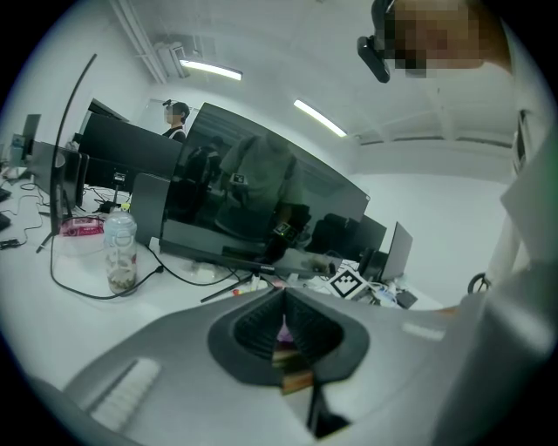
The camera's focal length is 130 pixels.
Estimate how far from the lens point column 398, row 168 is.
About 7.5 ft from the camera.
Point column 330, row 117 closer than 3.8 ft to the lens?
no
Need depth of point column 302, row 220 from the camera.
About 1.3 ft.
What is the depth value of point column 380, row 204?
Approximately 8.2 ft.
